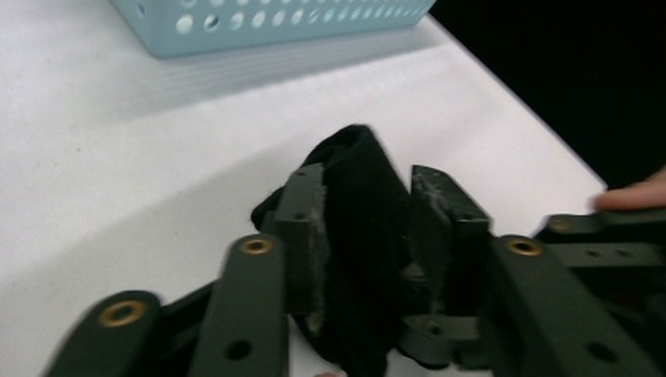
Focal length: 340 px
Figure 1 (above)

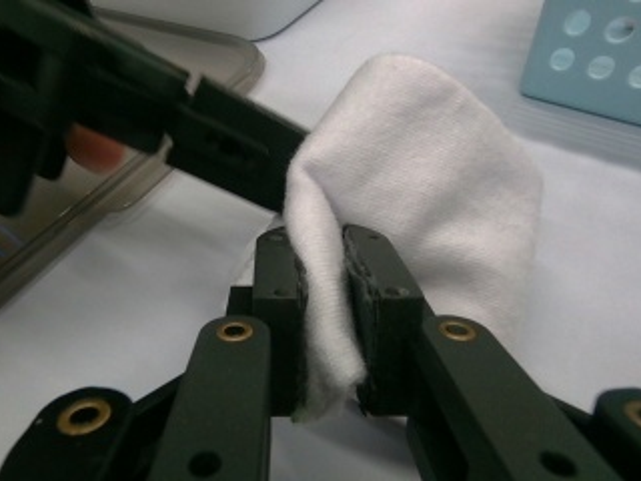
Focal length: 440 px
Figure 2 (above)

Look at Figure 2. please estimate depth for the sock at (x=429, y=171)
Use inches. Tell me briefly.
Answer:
Approximately 3.8 inches.
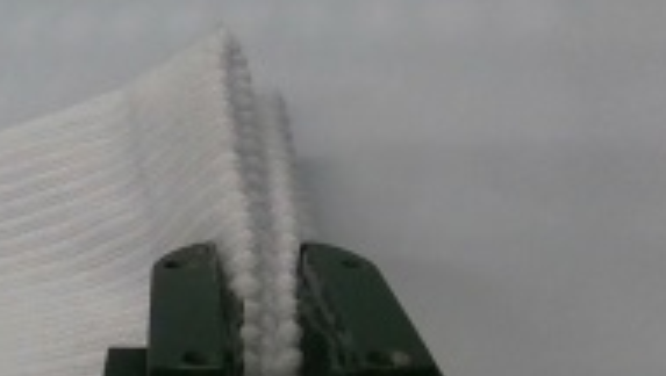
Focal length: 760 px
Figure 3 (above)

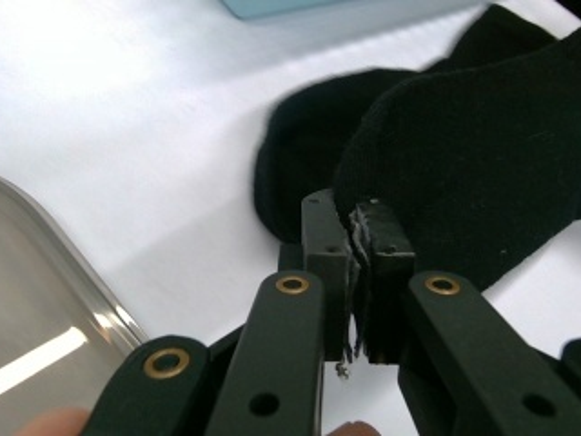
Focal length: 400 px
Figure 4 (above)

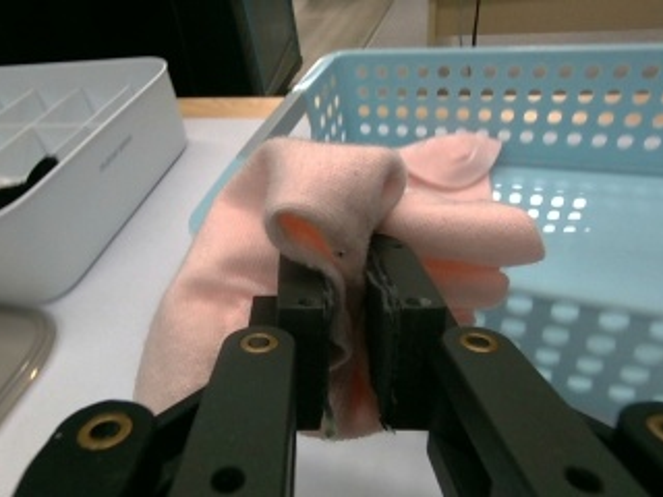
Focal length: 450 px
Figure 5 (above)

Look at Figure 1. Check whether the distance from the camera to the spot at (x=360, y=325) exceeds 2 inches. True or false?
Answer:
True
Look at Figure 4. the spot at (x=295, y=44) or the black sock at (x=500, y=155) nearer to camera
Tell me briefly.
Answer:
The black sock at (x=500, y=155) is nearer the lens.
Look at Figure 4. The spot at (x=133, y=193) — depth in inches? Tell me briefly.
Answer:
It's roughly 5.3 inches from the lens.
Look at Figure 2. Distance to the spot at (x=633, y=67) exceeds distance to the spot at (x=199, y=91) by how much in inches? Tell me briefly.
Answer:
Depth difference is 2.9 inches.
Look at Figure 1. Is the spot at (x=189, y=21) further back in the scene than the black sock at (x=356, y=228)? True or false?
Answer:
True
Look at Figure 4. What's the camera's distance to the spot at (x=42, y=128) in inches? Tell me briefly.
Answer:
It's roughly 5.4 inches from the lens.
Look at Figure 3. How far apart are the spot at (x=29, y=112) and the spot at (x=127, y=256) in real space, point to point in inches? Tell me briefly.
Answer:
Close to 2.5 inches.
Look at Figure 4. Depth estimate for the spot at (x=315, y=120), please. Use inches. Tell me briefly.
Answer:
About 6.0 inches from the camera.
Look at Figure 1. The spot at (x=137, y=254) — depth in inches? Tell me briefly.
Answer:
Around 4.9 inches.
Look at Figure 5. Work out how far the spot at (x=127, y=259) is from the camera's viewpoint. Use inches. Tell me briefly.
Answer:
I'd estimate 12.7 inches.
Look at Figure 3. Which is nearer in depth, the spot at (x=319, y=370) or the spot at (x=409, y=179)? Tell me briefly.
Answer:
The spot at (x=319, y=370) is closer.
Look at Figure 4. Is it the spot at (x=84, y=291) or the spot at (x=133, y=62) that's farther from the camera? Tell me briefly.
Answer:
The spot at (x=133, y=62) is more distant.
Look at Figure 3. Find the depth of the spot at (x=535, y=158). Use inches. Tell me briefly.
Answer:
5.8 inches, roughly.
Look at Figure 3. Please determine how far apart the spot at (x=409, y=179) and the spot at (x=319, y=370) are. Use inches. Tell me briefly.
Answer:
Just about 2.8 inches.
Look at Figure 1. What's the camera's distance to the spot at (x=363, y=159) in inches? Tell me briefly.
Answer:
Somewhere near 4.2 inches.
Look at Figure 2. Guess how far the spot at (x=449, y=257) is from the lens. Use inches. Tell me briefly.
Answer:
It's roughly 3.9 inches from the lens.
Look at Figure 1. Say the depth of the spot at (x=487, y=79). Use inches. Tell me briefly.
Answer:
Approximately 14.1 inches.
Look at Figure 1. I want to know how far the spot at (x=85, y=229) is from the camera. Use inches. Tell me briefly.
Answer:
That's 4.8 inches.
